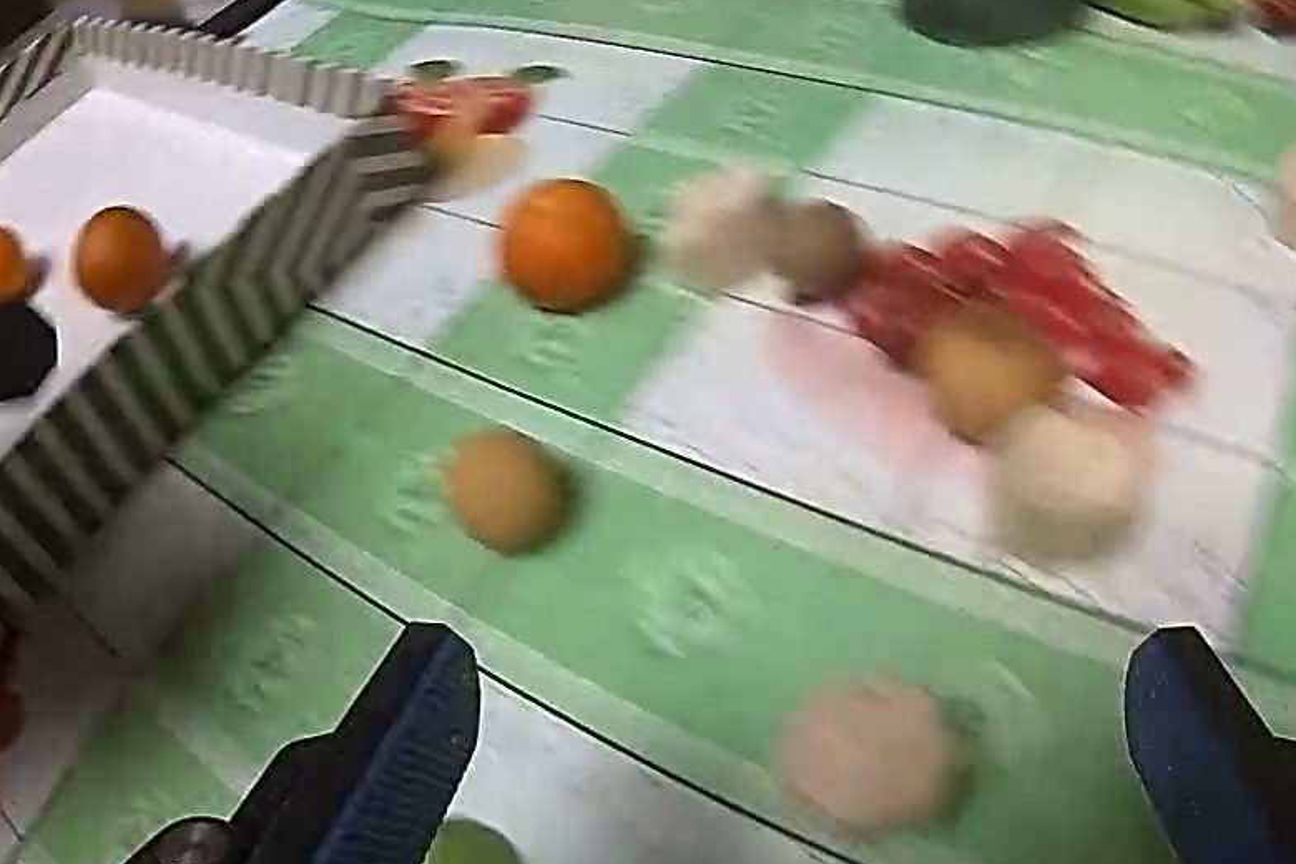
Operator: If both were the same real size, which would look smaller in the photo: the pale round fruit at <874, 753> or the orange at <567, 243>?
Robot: The orange.
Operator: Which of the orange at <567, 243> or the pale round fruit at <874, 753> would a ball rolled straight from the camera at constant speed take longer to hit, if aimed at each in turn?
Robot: The orange.
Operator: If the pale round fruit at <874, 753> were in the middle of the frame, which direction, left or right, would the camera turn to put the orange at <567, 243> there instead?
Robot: Left.
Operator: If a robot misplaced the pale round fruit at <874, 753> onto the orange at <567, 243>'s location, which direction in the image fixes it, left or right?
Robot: Right.
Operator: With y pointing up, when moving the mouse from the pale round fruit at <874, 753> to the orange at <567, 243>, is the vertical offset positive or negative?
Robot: Positive.
